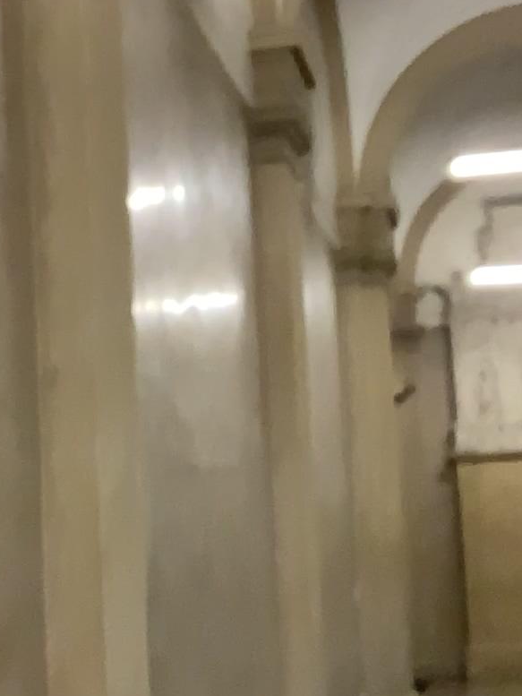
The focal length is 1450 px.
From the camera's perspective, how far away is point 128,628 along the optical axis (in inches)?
180

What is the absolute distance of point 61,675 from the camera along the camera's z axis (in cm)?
428

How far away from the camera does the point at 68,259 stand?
14.6 feet

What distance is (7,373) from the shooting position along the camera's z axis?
4.13 meters

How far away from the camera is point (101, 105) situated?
15.2ft

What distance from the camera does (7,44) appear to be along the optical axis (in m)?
4.35

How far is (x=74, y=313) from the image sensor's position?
4.45m
